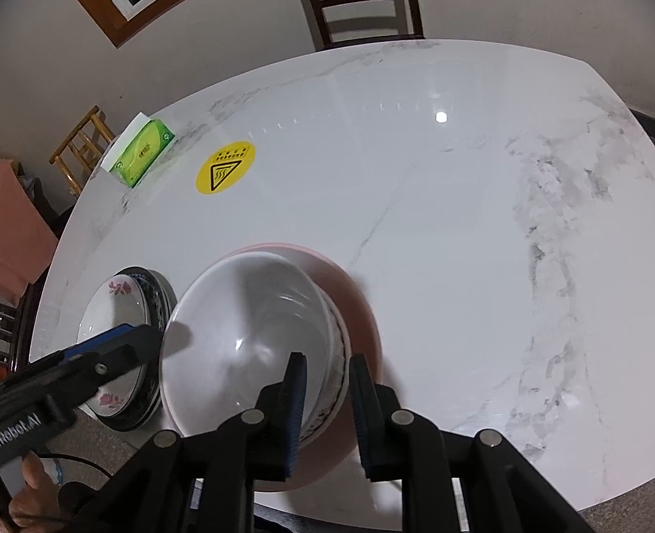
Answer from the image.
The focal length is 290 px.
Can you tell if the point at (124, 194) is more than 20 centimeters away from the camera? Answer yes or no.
yes
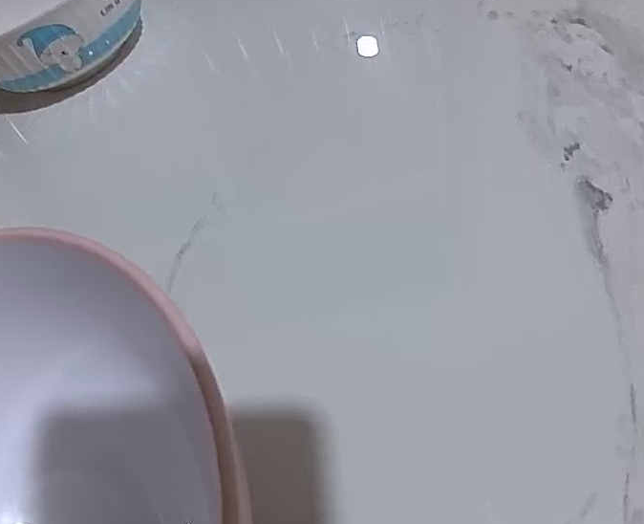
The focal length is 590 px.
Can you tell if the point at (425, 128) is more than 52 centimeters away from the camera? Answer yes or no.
no
